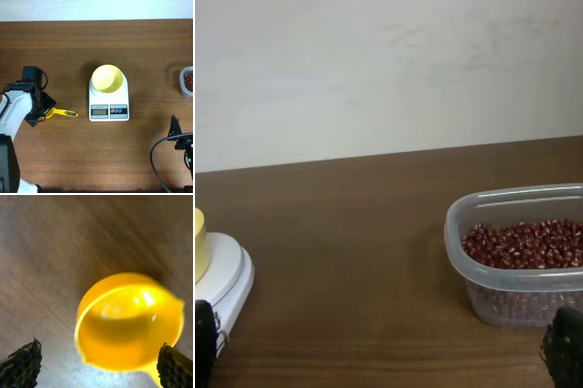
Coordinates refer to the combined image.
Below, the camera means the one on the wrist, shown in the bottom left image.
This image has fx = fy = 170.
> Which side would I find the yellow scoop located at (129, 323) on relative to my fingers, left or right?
right
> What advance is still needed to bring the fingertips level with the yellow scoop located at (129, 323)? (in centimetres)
3.6 cm
